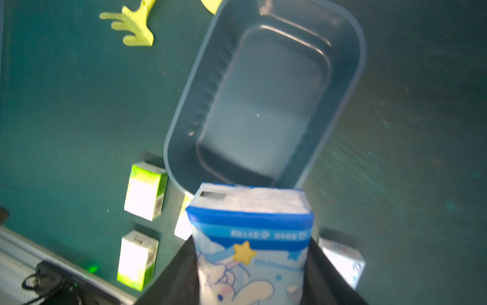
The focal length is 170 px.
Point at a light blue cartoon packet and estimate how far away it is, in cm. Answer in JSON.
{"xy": [252, 225], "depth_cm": 6.3}
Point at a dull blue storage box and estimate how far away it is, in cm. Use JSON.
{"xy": [278, 70], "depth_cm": 23.5}
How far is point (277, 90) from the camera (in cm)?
23.8
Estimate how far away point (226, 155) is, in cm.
25.9
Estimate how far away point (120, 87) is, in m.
0.287
